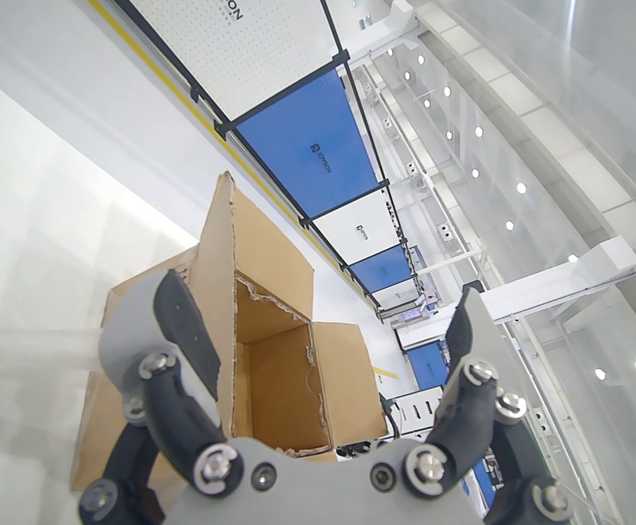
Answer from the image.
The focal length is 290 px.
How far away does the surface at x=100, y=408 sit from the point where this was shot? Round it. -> Looks like 29 cm.
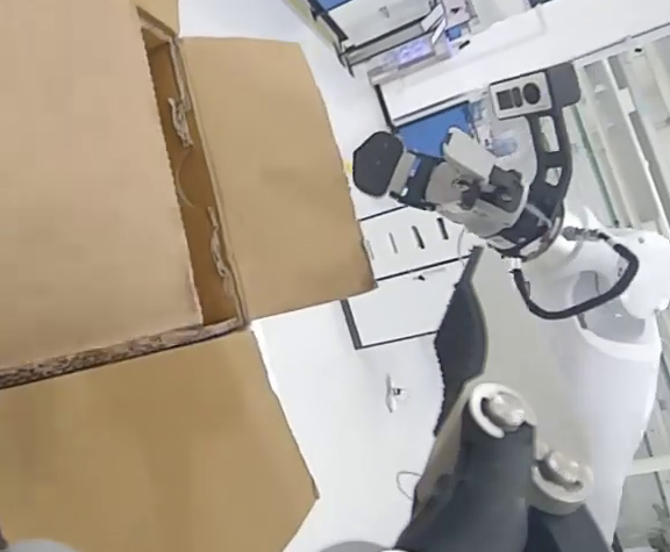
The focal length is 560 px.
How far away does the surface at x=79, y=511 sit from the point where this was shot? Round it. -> Looks like 21 cm.
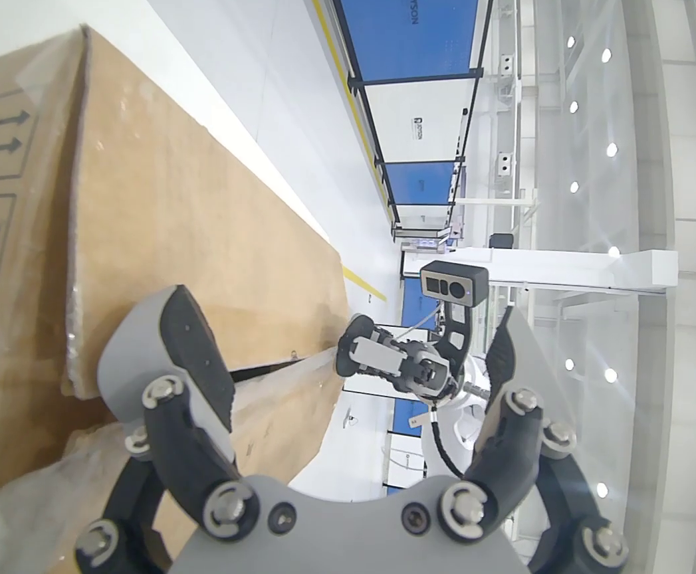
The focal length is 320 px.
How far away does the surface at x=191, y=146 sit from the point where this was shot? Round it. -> Looks like 15 cm.
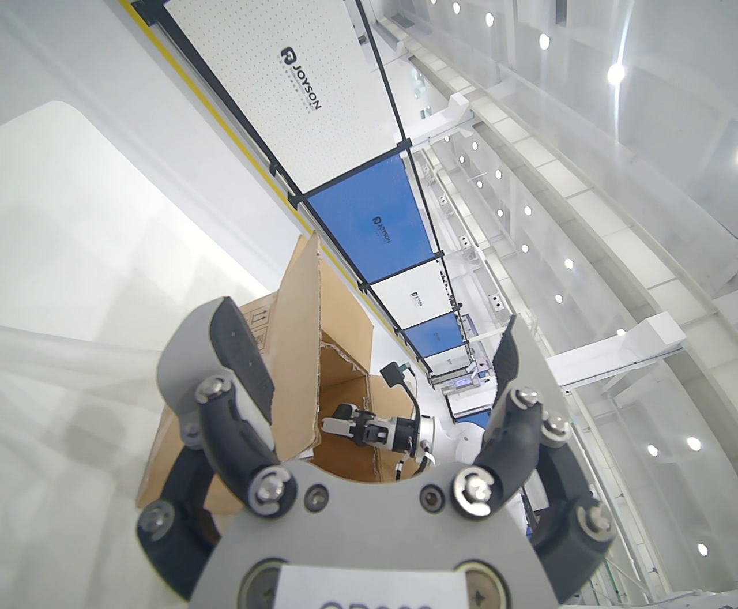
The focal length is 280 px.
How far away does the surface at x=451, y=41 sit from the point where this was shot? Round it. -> Looks like 647 cm.
